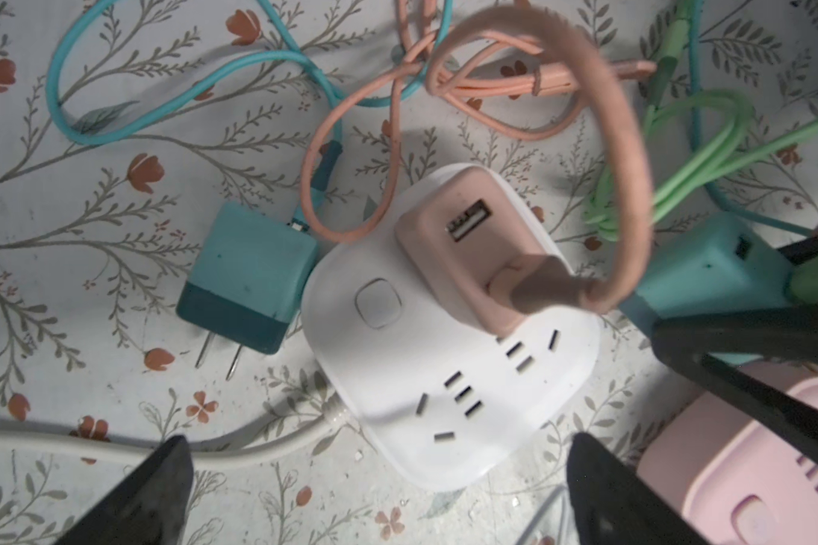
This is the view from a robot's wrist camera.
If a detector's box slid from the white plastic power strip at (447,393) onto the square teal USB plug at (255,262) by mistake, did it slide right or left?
Left

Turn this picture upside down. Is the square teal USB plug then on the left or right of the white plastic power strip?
Right

